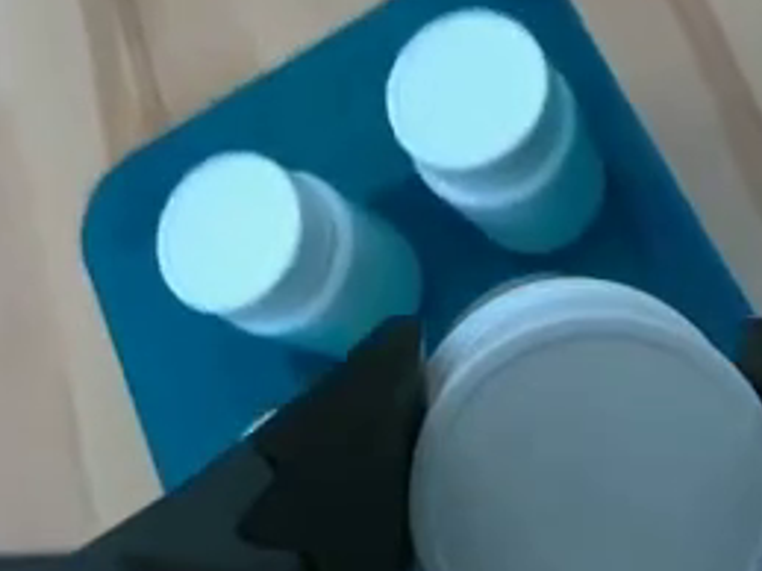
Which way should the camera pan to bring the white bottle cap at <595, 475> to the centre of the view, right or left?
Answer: right
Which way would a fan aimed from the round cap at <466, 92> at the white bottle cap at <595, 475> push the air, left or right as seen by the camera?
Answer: right
